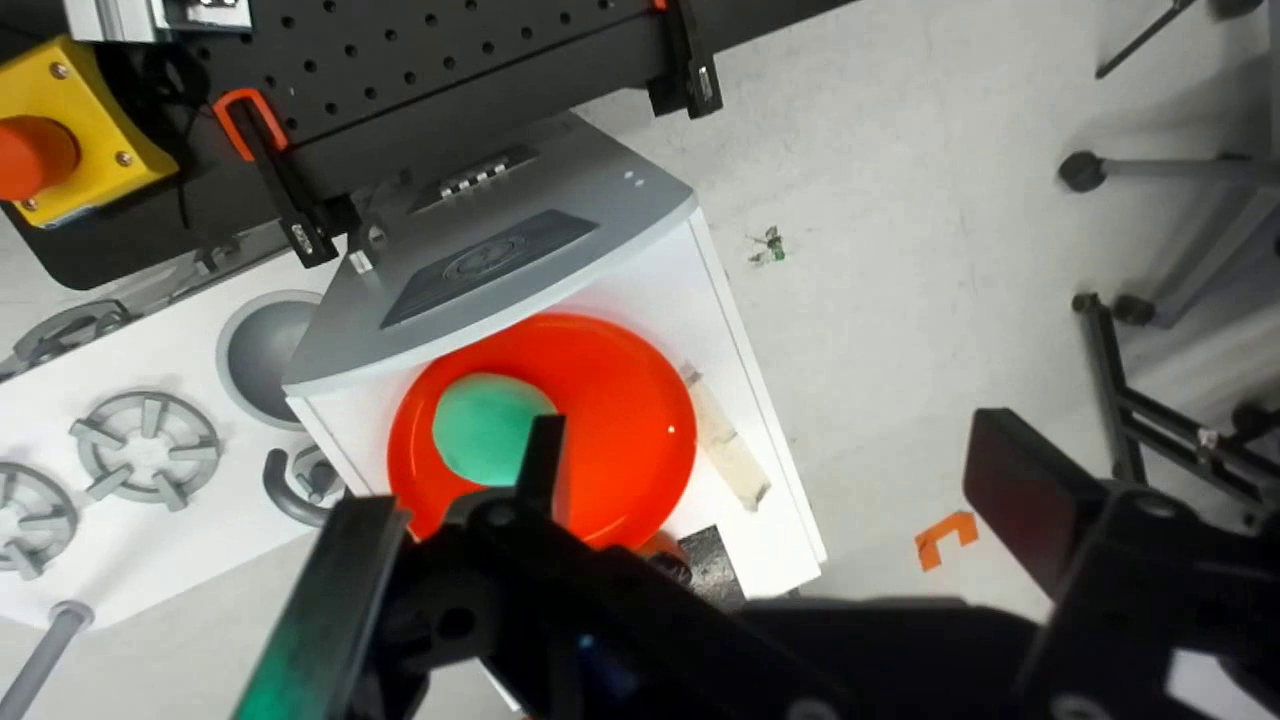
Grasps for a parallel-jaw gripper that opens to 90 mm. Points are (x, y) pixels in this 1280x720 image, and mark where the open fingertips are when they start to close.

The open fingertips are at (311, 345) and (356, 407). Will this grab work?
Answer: No

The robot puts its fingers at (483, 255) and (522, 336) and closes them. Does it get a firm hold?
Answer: Yes

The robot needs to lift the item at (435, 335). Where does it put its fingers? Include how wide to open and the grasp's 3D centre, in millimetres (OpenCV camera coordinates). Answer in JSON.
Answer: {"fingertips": [[456, 280], [538, 316]], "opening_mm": 48, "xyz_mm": [-74, -32, 390]}

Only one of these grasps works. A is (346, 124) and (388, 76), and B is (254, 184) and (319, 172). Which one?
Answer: B

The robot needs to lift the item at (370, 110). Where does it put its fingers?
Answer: [[237, 179], [330, 165]]

